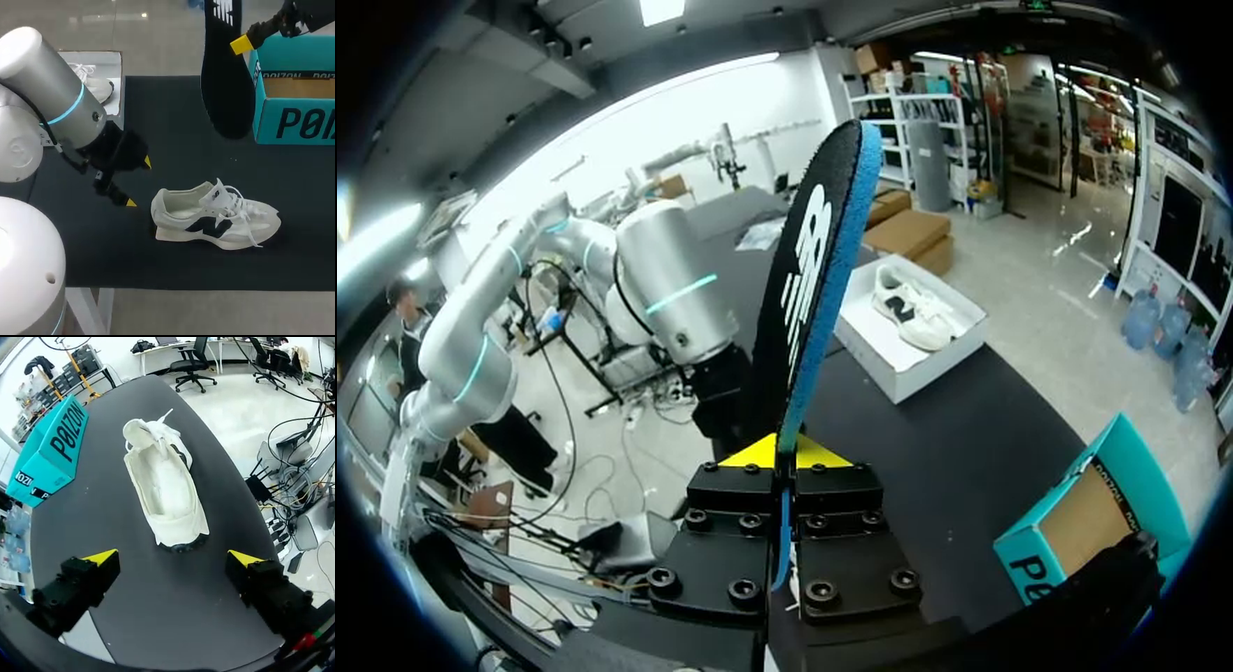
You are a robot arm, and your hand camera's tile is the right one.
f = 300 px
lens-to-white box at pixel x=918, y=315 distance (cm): 67
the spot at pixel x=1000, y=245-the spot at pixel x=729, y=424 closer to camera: spot at pixel x=729, y=424
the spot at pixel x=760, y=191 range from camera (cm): 233
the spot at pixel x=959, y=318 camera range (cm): 64
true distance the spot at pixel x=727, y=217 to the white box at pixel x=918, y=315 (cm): 164
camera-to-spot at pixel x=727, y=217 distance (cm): 193
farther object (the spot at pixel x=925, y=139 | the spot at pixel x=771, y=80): spot at pixel x=771, y=80
